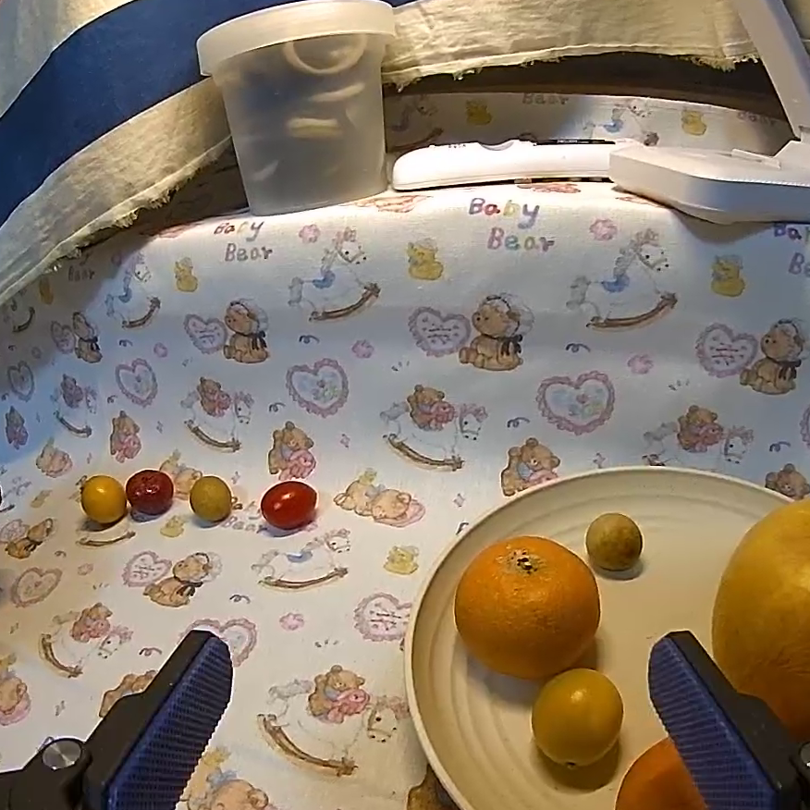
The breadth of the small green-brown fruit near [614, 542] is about 2.4 cm.
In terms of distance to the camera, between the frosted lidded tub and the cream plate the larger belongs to the frosted lidded tub.
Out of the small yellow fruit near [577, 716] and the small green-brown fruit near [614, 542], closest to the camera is the small yellow fruit.
